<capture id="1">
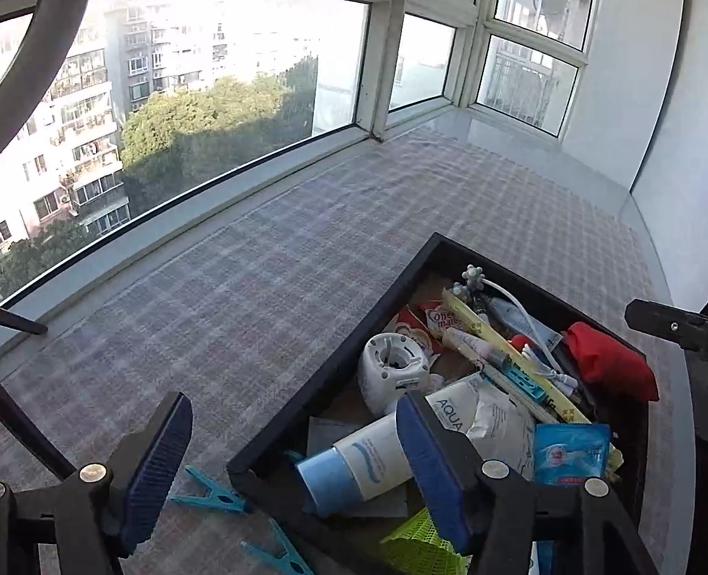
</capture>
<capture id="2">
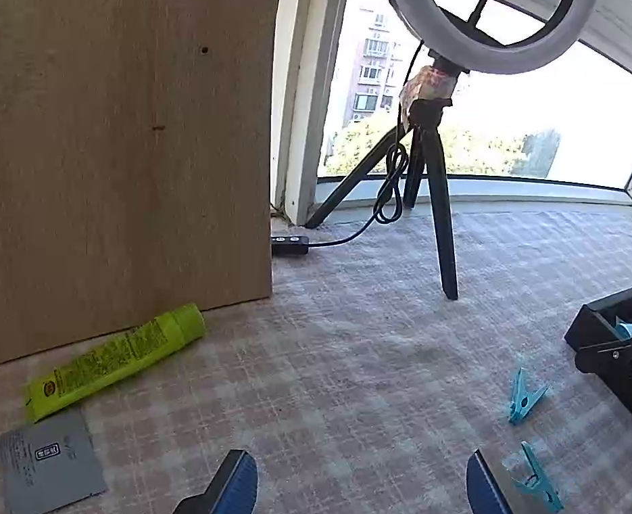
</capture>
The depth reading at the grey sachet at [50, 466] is 196 millimeters.
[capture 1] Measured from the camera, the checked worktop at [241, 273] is 399 millimeters away.
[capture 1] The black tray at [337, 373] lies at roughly 275 millimeters from the camera.
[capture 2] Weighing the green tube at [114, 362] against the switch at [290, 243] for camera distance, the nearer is the green tube.
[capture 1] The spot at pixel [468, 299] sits 404 millimeters from the camera.
